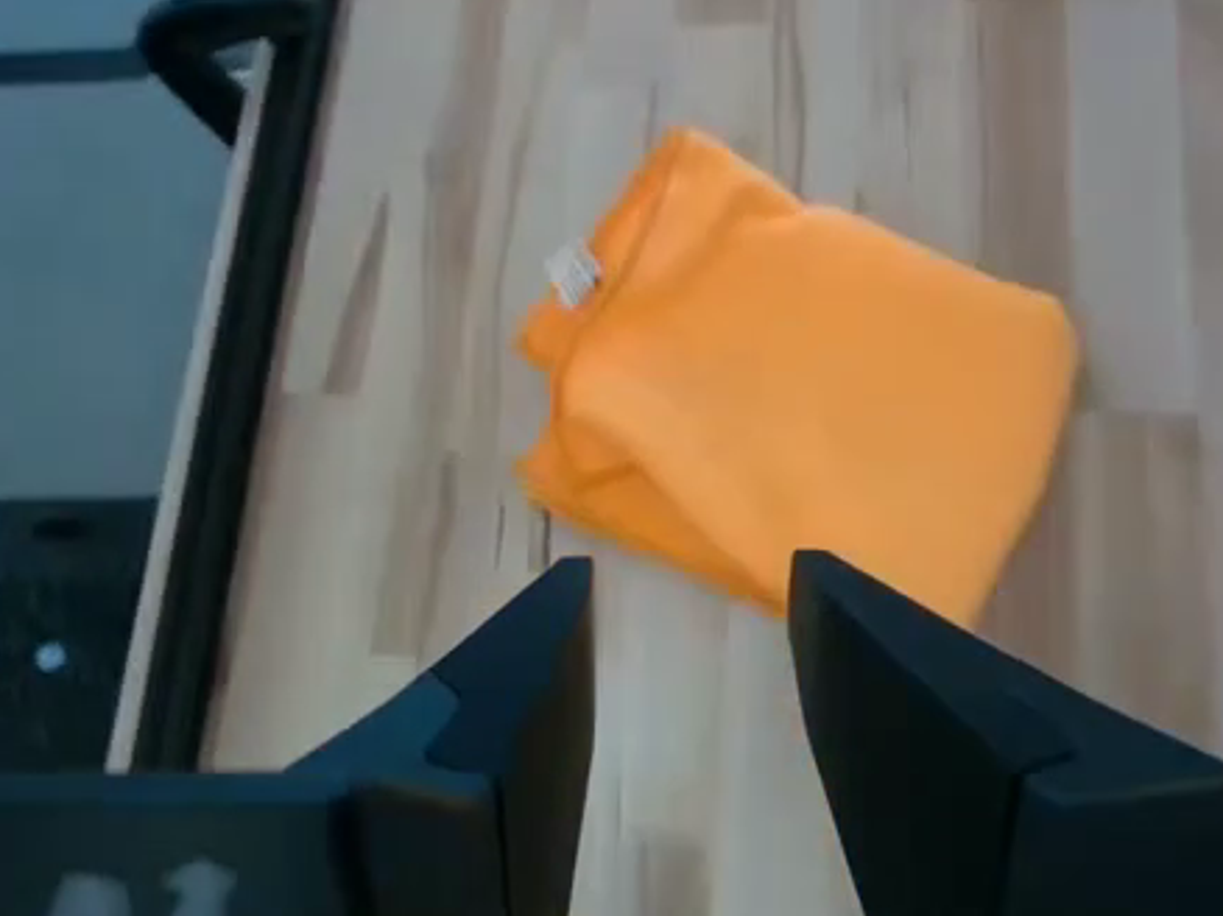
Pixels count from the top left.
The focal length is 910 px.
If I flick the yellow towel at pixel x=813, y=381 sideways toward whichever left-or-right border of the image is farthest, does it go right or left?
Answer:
Left
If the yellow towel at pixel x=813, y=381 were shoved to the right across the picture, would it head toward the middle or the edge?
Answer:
The edge
